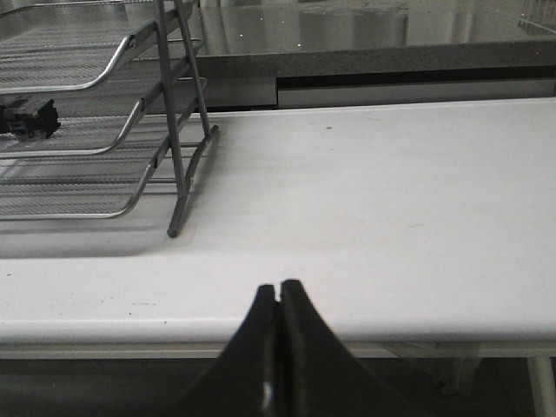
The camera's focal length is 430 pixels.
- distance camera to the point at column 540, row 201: 452 mm
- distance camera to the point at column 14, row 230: 463 mm
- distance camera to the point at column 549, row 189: 472 mm
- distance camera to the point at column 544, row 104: 678 mm
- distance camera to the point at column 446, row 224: 427 mm
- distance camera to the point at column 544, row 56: 664 mm
